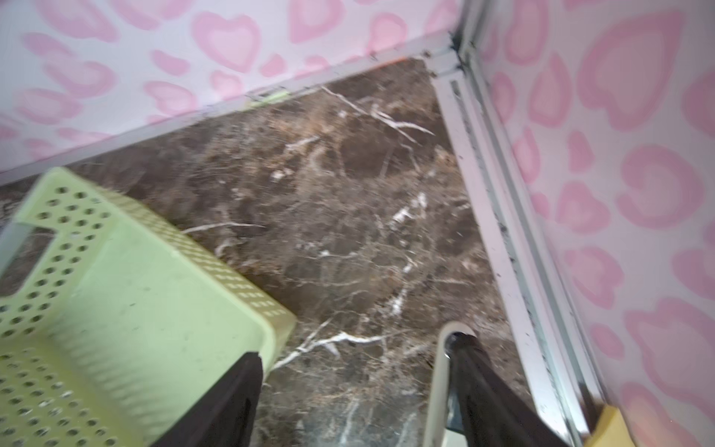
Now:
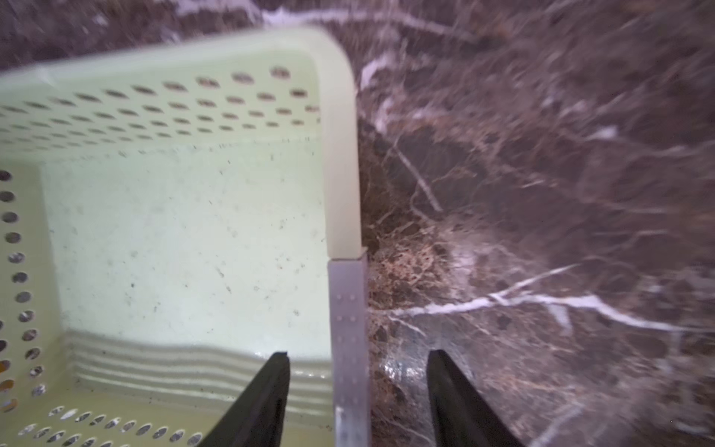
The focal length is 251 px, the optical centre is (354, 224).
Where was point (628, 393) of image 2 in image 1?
[376, 382]
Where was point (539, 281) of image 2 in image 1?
[318, 332]
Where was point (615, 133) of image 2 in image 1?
[328, 252]
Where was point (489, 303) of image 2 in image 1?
[298, 353]
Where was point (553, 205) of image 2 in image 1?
[313, 291]
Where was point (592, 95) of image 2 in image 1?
[315, 238]
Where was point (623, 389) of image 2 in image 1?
[373, 381]
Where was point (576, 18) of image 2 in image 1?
[300, 210]
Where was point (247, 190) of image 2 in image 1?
[160, 327]
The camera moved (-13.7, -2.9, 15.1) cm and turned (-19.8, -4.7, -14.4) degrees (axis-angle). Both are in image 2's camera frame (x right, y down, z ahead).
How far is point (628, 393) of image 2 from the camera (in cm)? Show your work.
In image 1: (376, 382)
Lens distortion: small, but non-square pixels can throw off triangulation
Estimated depth: about 14.1 cm
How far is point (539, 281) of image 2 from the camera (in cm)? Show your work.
In image 1: (318, 332)
Lens distortion: small
With the camera's turn undone = (318, 332) rotated by (19.8, 4.7, 14.4) degrees = (328, 231)
Parallax in x = 328 - 539 = -211 px
Pixels from centre = 328 - 354 = -26 px
Depth = (focal length * move right - pixels from centre * move ahead) / parallax = (251 * (-13.7) - (-26) * 15.1) / (-211) = (-3438.7 - (-392.6)) / (-211) = -3046.1 / (-211) = 14.4 cm
